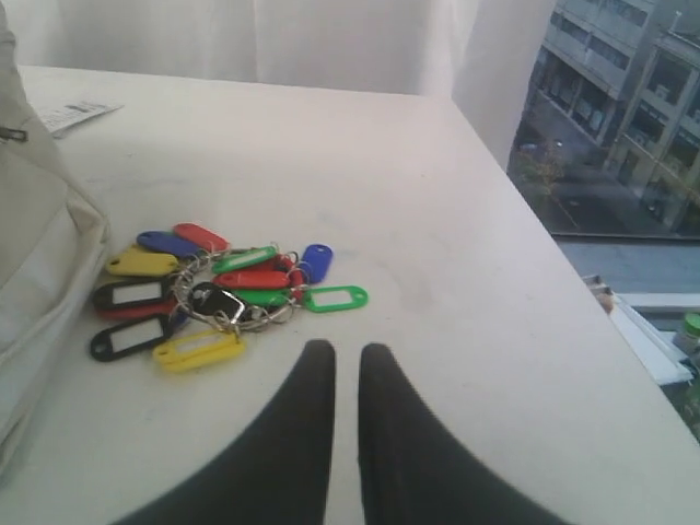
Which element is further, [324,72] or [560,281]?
[324,72]

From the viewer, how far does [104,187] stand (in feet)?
1.494

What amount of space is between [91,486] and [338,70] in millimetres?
630

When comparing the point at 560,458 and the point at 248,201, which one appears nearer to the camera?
the point at 560,458

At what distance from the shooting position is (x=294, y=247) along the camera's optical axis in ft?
1.368

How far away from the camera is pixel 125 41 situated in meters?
0.707

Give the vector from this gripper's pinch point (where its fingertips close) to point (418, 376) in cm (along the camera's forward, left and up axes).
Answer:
(20.4, -4.3, -5.0)

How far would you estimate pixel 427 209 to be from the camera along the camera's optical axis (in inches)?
19.13

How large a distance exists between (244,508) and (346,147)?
0.529 meters

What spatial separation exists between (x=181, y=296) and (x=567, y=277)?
0.290 metres

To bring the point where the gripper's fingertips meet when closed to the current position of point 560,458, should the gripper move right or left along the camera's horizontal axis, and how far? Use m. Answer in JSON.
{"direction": "right", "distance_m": 0.114}

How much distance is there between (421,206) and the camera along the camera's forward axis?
19.30 inches

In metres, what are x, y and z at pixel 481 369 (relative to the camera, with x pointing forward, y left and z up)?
(0.336, -0.083, -0.080)

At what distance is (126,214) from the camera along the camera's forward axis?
428mm

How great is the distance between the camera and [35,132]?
0.395 meters

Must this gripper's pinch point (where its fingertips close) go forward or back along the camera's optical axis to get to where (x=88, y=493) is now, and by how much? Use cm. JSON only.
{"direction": "forward", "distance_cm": 12.7}

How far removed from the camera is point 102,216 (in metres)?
0.369

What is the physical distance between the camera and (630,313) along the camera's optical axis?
49.71 inches

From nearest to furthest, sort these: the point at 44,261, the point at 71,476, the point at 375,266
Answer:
the point at 71,476
the point at 44,261
the point at 375,266

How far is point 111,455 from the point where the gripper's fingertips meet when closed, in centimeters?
19.6

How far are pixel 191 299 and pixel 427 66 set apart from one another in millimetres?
557

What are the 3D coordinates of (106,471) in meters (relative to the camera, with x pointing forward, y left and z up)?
(0.256, 0.114, -0.109)

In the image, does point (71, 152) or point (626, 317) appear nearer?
point (71, 152)

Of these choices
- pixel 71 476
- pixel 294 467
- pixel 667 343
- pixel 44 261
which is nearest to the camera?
pixel 294 467

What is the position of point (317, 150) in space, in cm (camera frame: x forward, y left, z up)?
(56.1, 3.2, 9.3)

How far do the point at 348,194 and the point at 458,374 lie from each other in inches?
8.55

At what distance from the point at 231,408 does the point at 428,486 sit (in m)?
0.243
